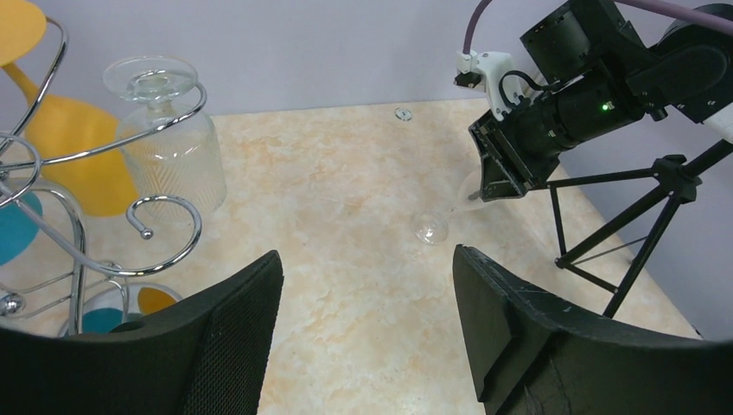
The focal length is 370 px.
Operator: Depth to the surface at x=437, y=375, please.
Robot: about 20.5 in
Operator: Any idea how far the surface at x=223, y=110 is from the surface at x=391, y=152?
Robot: about 13.1 in
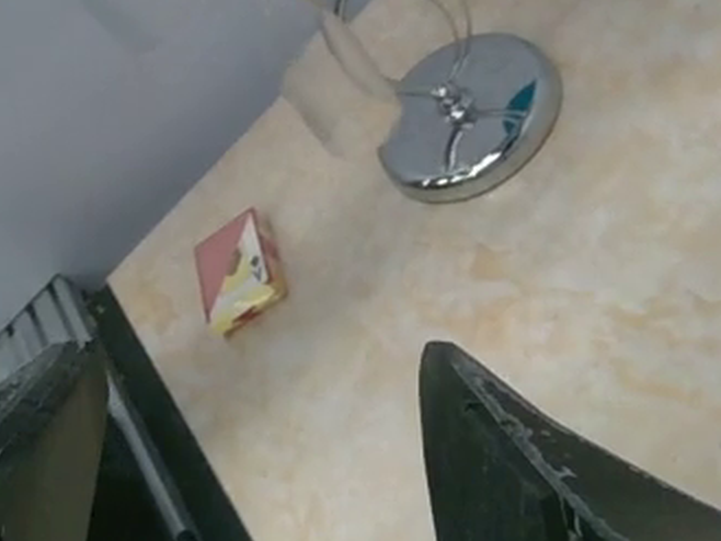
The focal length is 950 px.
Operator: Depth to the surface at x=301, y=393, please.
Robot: about 26.9 in
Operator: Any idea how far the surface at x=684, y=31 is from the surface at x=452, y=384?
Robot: about 23.7 in
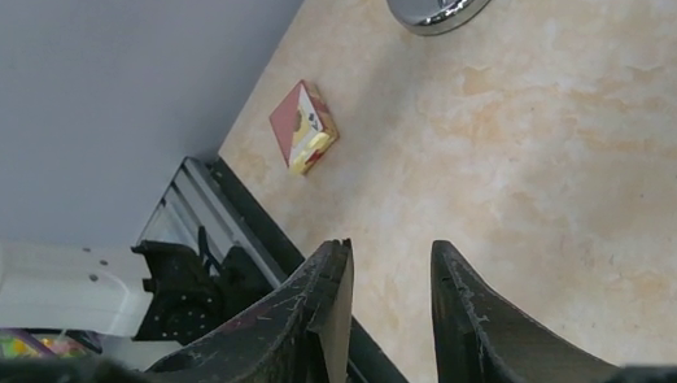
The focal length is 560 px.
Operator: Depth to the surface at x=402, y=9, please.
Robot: about 22.3 in
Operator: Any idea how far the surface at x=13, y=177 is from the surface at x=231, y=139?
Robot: about 10.3 in
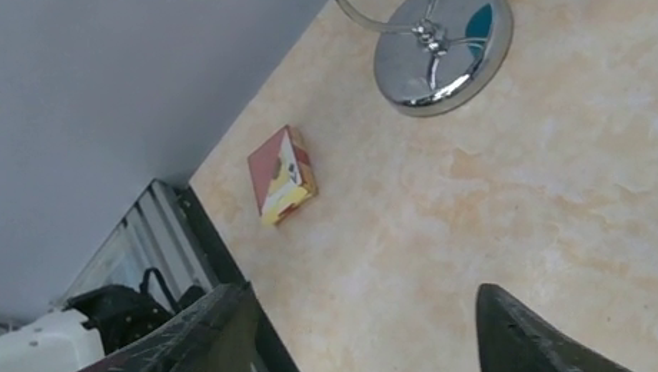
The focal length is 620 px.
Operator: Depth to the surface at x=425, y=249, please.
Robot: about 21.0 in
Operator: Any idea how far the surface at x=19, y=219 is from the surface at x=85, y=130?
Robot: about 5.7 in
